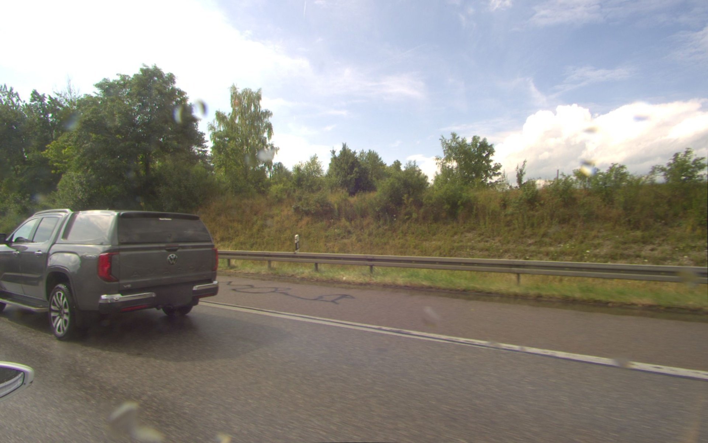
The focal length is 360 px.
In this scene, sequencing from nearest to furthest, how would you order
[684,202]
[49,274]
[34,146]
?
1. [49,274]
2. [684,202]
3. [34,146]

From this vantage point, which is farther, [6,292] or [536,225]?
[536,225]

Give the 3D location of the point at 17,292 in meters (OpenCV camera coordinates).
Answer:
(-5.73, 1.04, 6.15)

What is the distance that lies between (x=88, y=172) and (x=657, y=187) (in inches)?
1386

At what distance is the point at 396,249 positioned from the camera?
16419 mm

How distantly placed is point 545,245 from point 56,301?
14736 mm

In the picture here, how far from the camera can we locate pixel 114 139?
2600 centimetres

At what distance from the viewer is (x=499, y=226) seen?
15951 mm

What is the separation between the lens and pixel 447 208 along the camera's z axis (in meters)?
17.3

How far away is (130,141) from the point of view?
1110 inches

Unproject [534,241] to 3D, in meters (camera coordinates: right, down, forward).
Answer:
(7.18, 0.51, 14.48)

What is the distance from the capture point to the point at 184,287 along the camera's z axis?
545 cm

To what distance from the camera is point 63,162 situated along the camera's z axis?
35.7 metres

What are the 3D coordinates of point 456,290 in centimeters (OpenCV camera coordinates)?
(245, 145, 872)

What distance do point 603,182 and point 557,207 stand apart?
6.56ft

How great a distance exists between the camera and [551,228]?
1471cm

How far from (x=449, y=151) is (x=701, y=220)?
22361mm

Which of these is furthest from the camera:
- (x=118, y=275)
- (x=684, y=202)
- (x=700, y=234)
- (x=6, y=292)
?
(x=684, y=202)

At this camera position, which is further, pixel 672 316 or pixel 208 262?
pixel 672 316

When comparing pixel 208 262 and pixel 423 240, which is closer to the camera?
pixel 208 262

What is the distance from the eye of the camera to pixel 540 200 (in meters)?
16.2

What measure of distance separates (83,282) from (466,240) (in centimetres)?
1383

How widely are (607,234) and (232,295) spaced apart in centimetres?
1344
